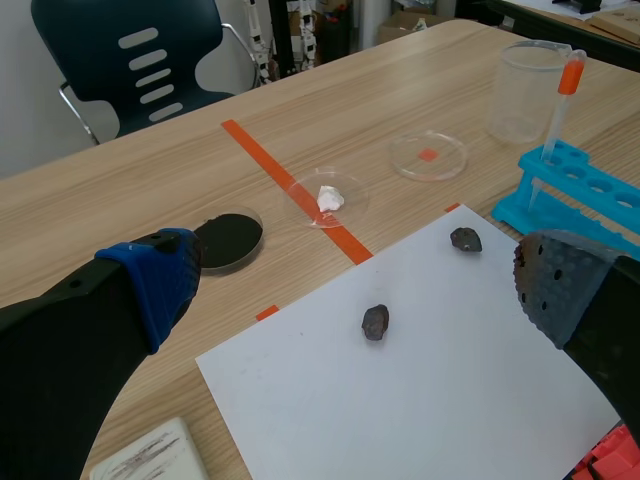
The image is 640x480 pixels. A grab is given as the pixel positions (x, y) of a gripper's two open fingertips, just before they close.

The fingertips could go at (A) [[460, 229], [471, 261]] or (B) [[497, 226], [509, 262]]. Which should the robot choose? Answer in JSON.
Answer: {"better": "A", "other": "misses"}

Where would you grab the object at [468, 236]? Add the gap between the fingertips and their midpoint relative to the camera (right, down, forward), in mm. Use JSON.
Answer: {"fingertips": [[463, 269], [466, 221]], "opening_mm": 62, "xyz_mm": [133, -3, 369]}

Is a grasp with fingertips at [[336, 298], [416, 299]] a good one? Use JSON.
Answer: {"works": false, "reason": "misses"}

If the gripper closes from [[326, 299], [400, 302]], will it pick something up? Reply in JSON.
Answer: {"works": false, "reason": "misses"}

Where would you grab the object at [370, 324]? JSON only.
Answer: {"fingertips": [[350, 321], [400, 331]]}

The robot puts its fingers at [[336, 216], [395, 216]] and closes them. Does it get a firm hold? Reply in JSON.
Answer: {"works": false, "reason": "misses"}

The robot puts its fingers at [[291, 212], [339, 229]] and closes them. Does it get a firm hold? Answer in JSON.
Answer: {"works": false, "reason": "misses"}

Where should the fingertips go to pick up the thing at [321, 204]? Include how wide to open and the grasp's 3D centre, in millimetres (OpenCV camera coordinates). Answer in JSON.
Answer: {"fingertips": [[308, 203], [353, 200]], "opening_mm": 48, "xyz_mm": [8, -48, 423]}

